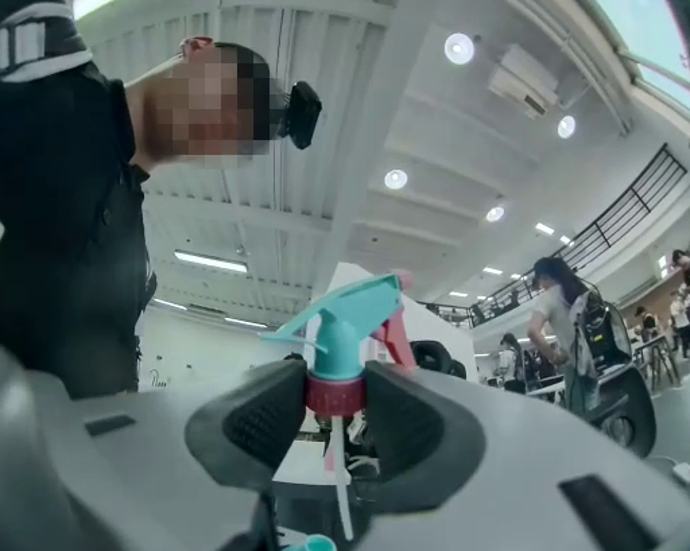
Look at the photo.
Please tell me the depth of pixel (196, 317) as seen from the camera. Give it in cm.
I'd say 499.6 centimetres.
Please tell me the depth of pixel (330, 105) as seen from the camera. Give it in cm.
I'd say 122.3 centimetres.
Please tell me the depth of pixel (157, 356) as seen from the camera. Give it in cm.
I'd say 412.9 centimetres.
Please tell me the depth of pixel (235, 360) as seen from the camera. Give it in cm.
I'd say 480.3 centimetres.
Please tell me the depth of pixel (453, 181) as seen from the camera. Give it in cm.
I'd say 468.9 centimetres.
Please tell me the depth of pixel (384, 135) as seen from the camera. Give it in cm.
I'd say 122.6 centimetres.
